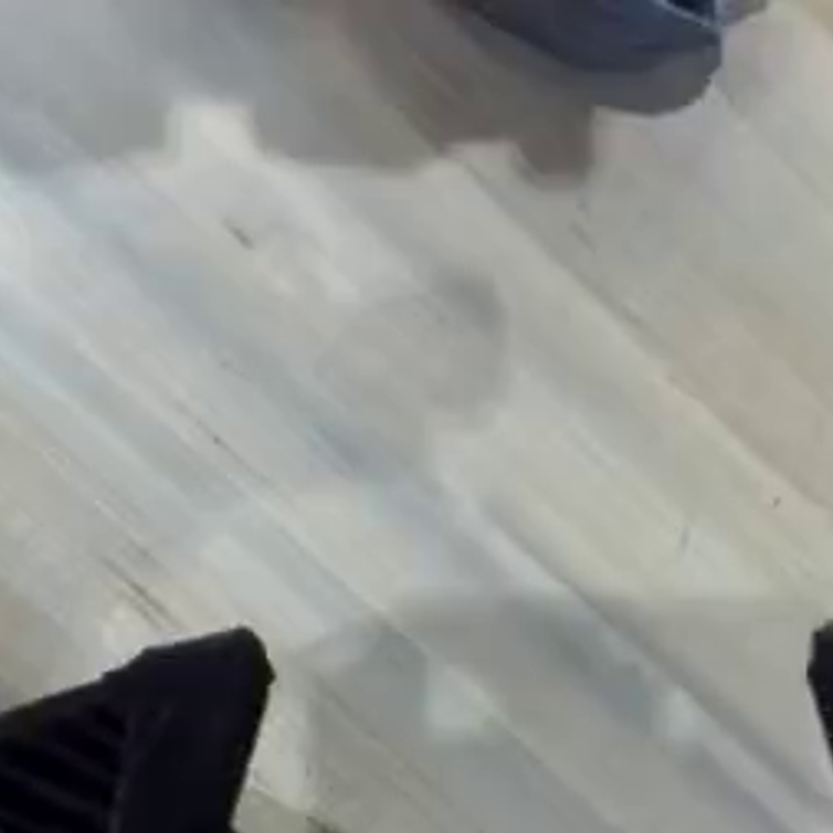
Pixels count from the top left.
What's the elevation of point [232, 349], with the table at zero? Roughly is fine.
Around 0 cm

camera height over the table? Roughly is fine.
Around 46 cm

